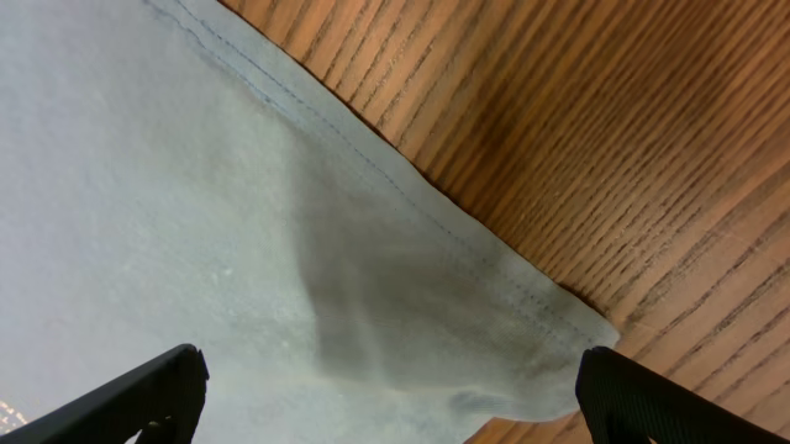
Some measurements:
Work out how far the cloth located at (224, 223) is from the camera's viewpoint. About 15.3cm.
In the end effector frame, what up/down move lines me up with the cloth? Up 0.6cm.
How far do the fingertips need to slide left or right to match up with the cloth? Left 6.5cm.
